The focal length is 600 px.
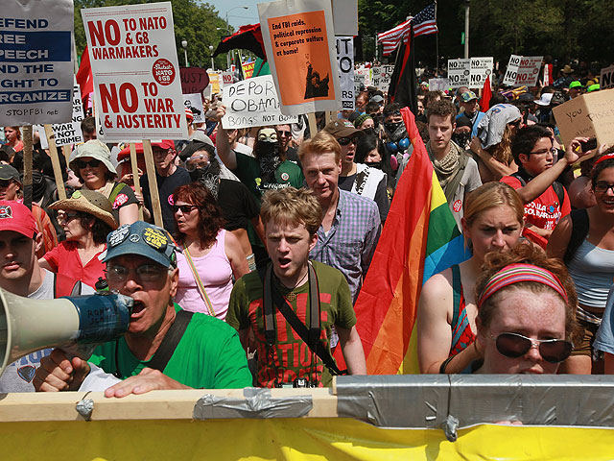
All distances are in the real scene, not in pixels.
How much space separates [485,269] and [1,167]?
4382 millimetres

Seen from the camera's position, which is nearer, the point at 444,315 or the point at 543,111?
the point at 444,315

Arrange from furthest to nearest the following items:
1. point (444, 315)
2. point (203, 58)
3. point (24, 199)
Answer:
point (203, 58) → point (24, 199) → point (444, 315)

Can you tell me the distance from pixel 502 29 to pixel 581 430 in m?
41.3

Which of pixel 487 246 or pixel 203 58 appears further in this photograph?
pixel 203 58

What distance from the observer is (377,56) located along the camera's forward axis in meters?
54.0

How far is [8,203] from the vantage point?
287 cm

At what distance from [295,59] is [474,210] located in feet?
10.1

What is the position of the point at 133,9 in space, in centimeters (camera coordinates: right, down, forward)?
(-136, -174, 468)

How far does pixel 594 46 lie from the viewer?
35.2m

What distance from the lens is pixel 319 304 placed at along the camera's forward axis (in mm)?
2822

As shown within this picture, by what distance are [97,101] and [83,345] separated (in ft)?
12.0

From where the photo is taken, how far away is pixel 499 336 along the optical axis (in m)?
1.80

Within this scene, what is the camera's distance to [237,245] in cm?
398

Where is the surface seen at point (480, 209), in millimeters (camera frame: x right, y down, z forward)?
(787, -94, 2709)

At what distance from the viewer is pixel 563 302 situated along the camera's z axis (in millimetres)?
1886

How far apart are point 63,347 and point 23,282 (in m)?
1.27

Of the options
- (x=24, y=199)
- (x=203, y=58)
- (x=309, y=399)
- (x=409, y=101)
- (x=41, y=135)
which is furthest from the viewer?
(x=203, y=58)

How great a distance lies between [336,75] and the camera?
5297mm

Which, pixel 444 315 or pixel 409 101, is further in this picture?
pixel 409 101

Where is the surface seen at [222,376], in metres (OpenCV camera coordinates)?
(-0.30, 0.51, 2.10)

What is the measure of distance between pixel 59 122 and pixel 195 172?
134 cm

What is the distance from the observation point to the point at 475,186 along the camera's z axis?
5.18 meters
